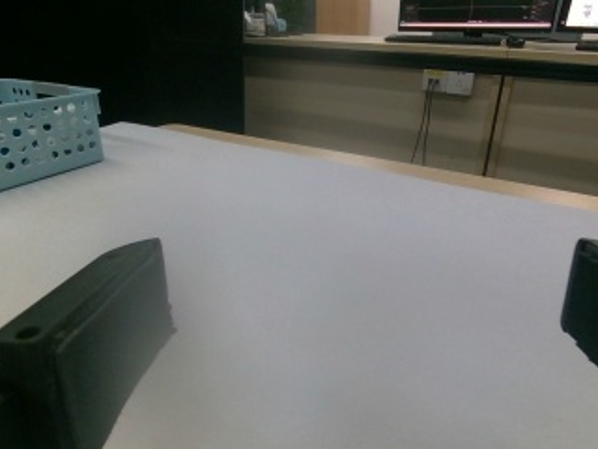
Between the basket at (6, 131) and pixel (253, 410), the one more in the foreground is pixel (253, 410).
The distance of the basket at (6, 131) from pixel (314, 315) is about 374 millimeters.
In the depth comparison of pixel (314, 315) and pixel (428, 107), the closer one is pixel (314, 315).
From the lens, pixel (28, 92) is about 560 millimeters away.
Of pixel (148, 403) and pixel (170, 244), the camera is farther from pixel (170, 244).
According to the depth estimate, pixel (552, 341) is 216 millimeters from the camera.
